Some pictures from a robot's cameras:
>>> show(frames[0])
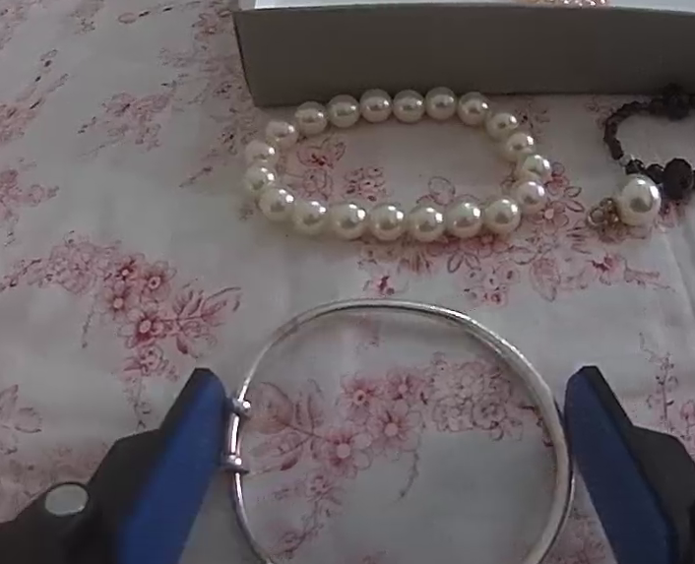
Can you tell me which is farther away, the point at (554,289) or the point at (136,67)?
point at (136,67)
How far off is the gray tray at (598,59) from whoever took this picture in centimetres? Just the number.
16
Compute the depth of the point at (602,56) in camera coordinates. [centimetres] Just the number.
16
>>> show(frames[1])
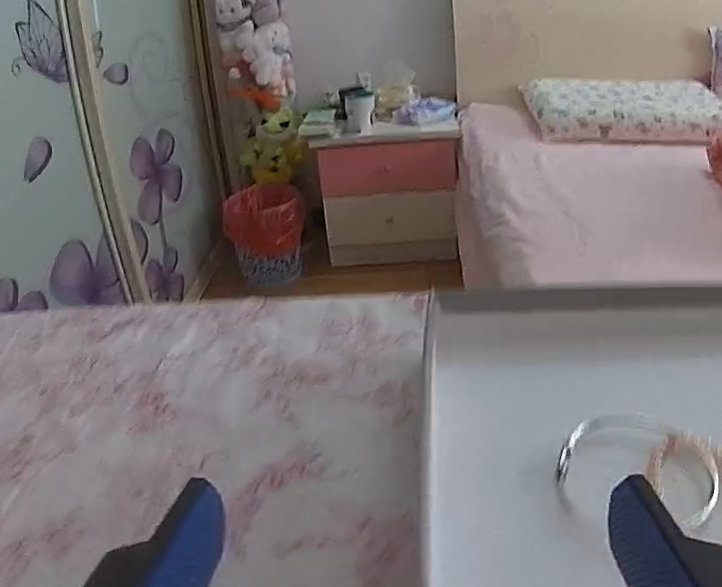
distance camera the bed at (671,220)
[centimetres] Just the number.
117
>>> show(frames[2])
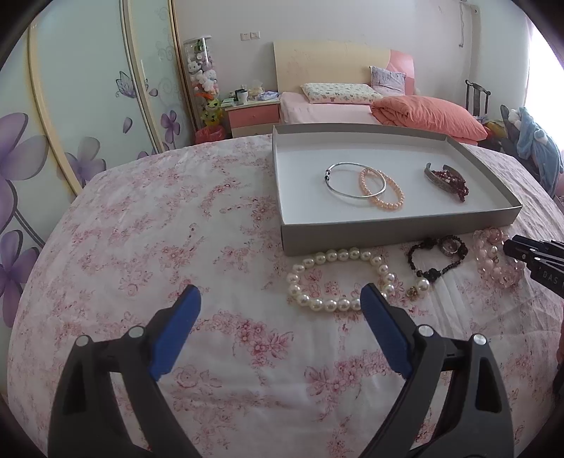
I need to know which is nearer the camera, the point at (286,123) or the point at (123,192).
point at (123,192)
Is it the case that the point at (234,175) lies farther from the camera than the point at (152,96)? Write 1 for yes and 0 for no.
0
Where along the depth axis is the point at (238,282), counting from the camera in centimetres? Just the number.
16
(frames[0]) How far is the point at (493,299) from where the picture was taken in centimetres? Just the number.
14
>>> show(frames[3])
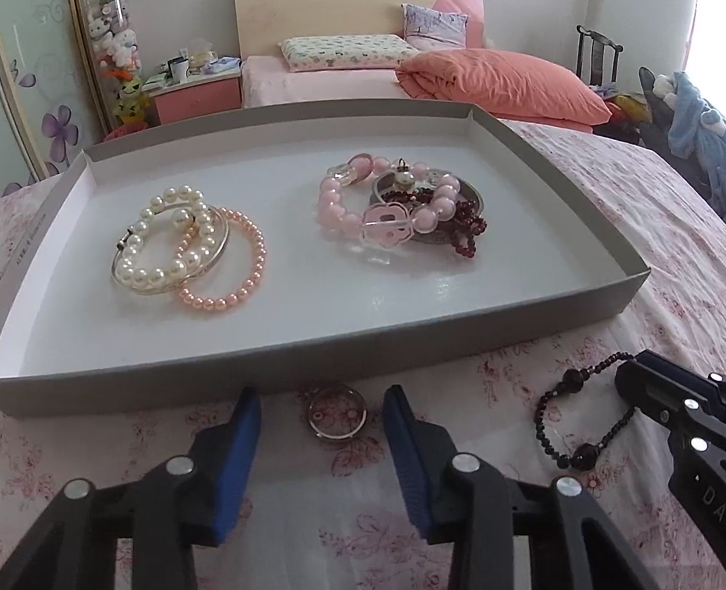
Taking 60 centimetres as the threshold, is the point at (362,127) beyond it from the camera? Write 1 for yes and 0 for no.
0
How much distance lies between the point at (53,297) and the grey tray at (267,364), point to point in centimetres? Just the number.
15
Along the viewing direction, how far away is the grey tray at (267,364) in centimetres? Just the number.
11
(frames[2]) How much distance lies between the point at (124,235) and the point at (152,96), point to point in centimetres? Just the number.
145
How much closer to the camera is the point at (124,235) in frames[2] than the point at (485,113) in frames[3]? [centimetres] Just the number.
5
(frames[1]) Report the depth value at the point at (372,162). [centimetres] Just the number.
188
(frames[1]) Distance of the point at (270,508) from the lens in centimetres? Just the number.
25
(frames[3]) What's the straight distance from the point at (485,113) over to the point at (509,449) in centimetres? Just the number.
25
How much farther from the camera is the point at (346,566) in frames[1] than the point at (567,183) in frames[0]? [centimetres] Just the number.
6
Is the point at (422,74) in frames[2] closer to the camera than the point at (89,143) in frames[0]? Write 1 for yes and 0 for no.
0
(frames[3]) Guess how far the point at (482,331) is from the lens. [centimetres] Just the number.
12
